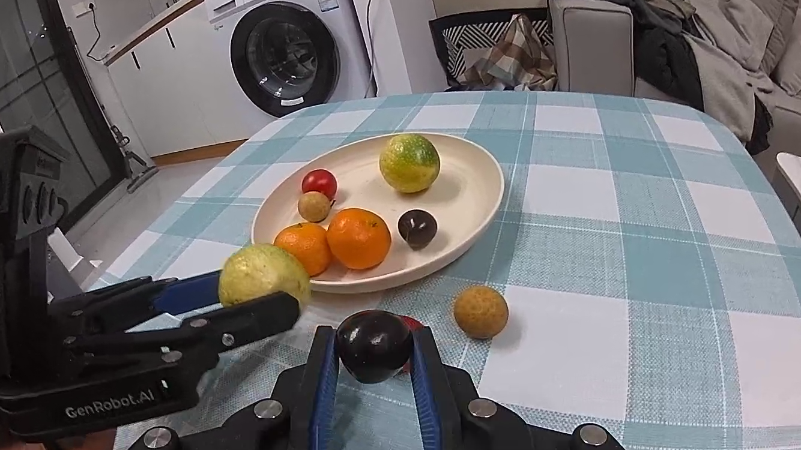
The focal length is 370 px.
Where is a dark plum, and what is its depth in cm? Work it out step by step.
Location: (376, 345)
Edge pixels: (359, 312), (391, 377)
Size in the image = sqrt((391 - 359)^2 + (377 - 312)^2) = 72 px
Real size ≈ 2.3 cm
Depth = focal length * real size / size in the image = 370 * 2.3 / 72 = 11.8 cm
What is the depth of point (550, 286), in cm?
19.8
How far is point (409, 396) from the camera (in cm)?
17.2
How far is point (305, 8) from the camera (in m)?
1.07
